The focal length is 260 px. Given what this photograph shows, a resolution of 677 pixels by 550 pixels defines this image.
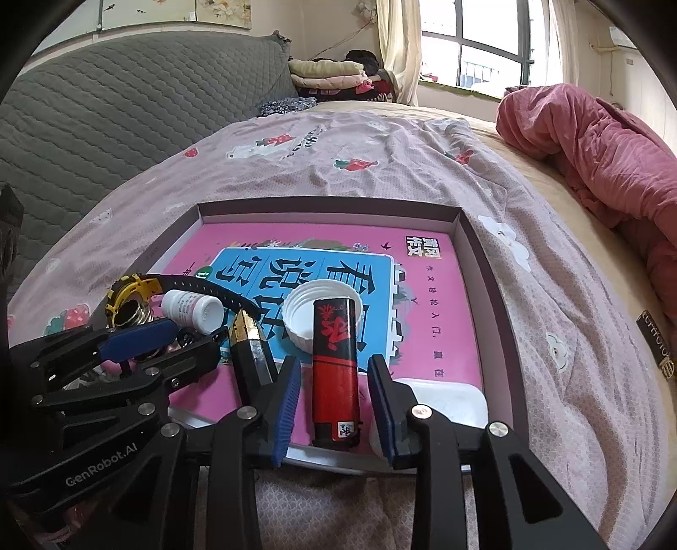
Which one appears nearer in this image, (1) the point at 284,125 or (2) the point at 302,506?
(2) the point at 302,506

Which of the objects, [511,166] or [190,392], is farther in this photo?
[511,166]

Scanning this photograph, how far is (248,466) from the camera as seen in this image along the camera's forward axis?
6.0cm

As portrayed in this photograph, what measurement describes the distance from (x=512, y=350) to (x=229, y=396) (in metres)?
0.164

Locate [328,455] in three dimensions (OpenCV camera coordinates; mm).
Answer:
(-4, 76, 108)

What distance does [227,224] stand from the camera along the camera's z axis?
0.917 ft

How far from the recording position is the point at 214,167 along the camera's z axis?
17.41 inches

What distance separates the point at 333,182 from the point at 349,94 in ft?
5.163

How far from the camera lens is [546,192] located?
38.8cm

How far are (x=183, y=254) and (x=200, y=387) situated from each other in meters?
0.167

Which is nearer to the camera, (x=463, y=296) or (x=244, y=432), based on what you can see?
(x=244, y=432)

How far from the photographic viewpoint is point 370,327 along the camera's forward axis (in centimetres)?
16.9

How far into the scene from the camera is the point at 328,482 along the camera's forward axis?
0.354 feet

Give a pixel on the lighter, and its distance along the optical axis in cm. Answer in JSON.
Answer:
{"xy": [335, 372], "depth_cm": 12.3}

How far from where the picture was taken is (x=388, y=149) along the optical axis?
0.438 meters

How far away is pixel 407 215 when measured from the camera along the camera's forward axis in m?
0.243

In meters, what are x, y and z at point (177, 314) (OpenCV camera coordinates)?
(-0.110, 0.012, 0.155)

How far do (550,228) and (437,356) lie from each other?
256 millimetres
